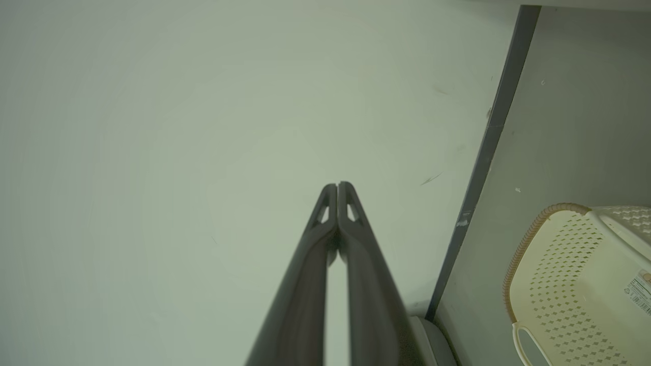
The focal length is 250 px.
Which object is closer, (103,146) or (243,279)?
(103,146)

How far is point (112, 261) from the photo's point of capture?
59.1cm

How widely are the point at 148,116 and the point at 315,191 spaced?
14.69 inches

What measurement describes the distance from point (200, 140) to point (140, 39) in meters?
0.199

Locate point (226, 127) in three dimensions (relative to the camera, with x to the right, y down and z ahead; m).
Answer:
(-0.208, -0.156, 0.519)

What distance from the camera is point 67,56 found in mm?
424

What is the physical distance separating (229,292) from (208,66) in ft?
1.802

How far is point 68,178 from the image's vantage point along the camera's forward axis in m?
0.502

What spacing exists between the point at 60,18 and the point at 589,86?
0.883 m

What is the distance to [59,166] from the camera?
0.490 m

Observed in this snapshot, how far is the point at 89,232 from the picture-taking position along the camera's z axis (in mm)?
554

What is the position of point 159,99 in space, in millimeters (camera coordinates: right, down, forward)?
(-323, -201, 478)

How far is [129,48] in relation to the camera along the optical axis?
0.438 metres

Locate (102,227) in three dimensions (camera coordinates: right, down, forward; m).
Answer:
(-0.509, 0.057, 0.556)

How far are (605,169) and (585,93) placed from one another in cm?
12.4

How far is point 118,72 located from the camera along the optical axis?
1.473 feet

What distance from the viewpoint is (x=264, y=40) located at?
469 mm

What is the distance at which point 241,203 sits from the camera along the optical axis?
58.9 centimetres

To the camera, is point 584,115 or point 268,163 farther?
point 268,163

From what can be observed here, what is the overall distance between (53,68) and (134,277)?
475 mm

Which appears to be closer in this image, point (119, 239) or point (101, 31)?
point (101, 31)
